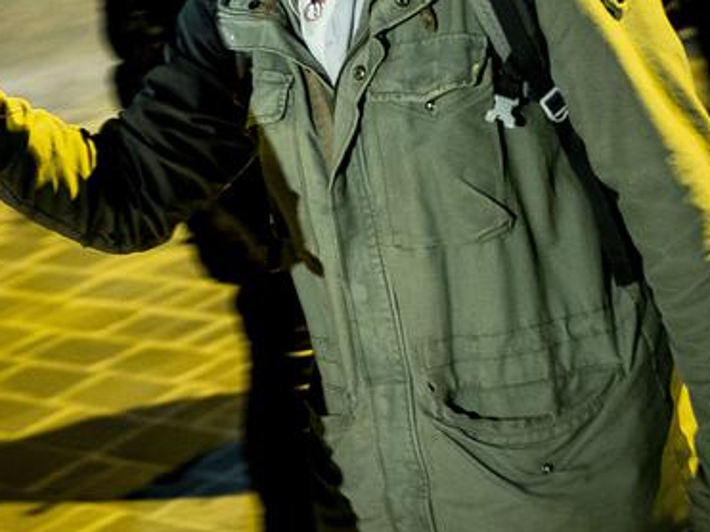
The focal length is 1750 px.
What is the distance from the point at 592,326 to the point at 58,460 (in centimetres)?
364

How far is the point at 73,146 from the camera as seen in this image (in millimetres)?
2936

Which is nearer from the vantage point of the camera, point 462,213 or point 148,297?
point 462,213

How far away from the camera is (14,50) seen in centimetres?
1324

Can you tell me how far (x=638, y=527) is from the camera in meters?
2.58

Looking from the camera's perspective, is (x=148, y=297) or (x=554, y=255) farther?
(x=148, y=297)

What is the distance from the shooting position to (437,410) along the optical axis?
8.19 ft

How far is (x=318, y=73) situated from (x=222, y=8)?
0.64 feet

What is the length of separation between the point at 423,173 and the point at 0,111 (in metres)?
0.82

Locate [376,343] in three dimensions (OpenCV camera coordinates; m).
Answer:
(0.03, 0.11, 2.54)

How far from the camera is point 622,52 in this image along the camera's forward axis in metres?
2.36

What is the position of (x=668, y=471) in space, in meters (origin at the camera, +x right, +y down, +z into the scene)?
(0.44, 0.29, 2.61)

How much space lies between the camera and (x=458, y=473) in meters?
2.52

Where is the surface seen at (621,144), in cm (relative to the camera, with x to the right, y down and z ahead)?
(35, -16, 237)

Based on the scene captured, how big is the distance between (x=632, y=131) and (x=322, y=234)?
479 mm

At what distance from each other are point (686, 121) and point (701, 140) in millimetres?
35

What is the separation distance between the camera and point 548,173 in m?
2.46

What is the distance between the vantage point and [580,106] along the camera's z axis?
2.38 metres

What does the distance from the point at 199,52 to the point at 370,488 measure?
769 mm

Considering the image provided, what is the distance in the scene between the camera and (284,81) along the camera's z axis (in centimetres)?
258
